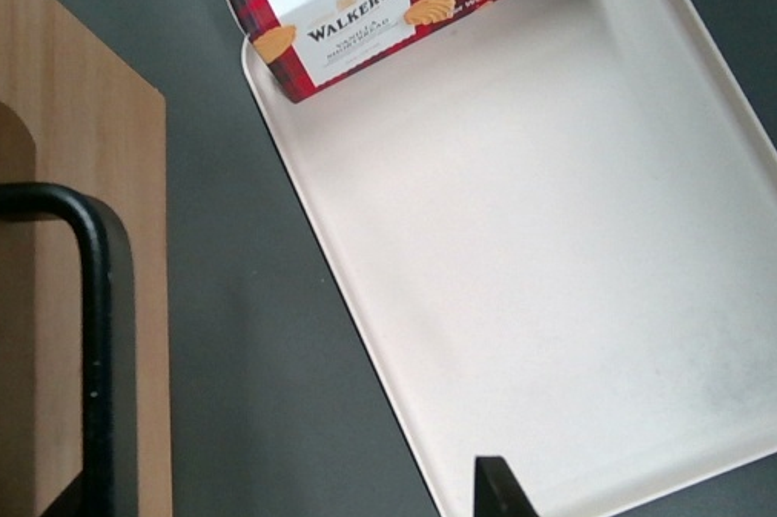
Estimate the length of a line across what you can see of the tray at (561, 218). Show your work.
True span ≈ 31.9 cm
Opposite edges: (471, 16), (678, 488)
Span in pixels = √((678 − 471)² + (488 − 16)²) = 515 px
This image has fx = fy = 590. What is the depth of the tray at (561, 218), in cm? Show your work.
Depth = focal length × true span ÷ span in pixels = 590 × 31.9 ÷ 515 = 36.5 cm
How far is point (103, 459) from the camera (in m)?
0.124
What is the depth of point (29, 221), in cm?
16.2
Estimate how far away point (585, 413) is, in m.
0.360
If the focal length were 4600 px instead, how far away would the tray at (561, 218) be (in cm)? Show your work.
Depth = focal length × true span ÷ span in pixels = 4600 × 31.9 ÷ 515 = 284.9 cm
